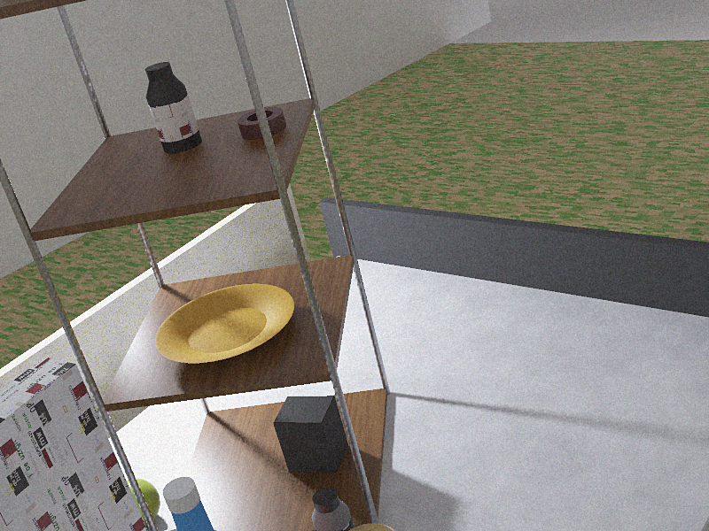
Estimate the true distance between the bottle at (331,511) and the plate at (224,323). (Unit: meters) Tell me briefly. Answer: Around 0.28 m, point to point.
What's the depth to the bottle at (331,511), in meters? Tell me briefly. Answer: Roughly 1.11 m.
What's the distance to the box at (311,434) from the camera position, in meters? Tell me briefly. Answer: Depth: 1.25 m.
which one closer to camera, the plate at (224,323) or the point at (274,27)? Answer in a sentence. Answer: That would be the plate at (224,323).
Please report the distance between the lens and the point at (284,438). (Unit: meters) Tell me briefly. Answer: 1.27 m from the camera.
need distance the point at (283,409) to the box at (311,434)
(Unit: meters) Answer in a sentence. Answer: It's about 0.06 m.
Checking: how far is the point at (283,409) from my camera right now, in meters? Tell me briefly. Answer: Looks like 1.28 m.
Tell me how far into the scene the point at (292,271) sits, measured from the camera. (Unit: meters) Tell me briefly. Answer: Maybe 1.31 m.
